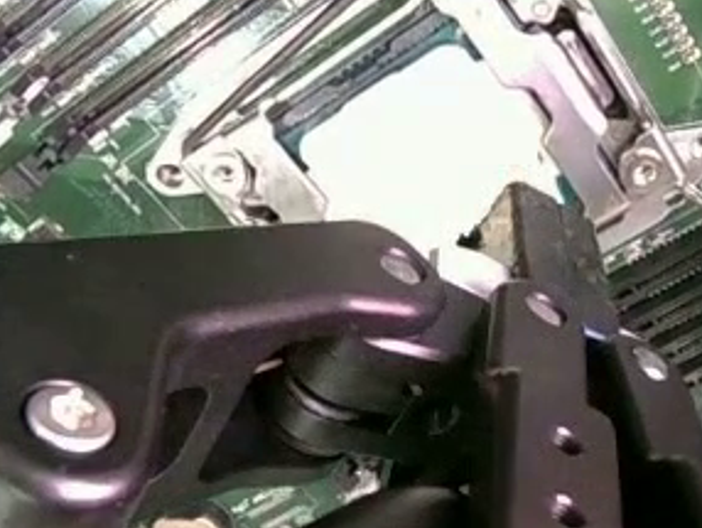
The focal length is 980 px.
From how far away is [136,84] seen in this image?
0.197m

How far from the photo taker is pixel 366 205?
0.199 meters

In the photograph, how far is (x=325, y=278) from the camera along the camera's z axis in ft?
0.358

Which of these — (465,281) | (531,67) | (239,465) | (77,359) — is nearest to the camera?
(77,359)

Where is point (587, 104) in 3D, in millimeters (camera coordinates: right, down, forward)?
(46, -31, 185)

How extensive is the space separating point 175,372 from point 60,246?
1.6cm

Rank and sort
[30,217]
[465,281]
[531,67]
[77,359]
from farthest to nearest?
1. [30,217]
2. [531,67]
3. [465,281]
4. [77,359]

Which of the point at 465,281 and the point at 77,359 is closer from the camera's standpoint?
the point at 77,359

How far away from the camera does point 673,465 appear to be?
0.100m

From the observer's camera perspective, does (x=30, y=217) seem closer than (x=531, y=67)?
No

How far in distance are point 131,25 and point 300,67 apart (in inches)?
1.27

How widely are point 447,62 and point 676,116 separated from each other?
0.159 feet

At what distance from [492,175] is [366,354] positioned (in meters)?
0.091

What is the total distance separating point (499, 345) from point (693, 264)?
11.3 centimetres

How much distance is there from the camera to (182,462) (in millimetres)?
100

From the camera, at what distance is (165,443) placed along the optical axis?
0.099m

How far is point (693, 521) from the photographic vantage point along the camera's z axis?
0.301ft

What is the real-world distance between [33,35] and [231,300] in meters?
0.114

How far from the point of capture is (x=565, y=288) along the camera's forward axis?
133mm

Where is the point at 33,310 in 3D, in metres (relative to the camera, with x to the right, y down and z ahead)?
(-0.027, 0.004, 0.086)

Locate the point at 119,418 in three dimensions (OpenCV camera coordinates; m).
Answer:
(-0.018, 0.012, 0.079)

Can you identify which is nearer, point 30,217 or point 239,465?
point 239,465

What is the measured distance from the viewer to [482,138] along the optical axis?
0.621ft
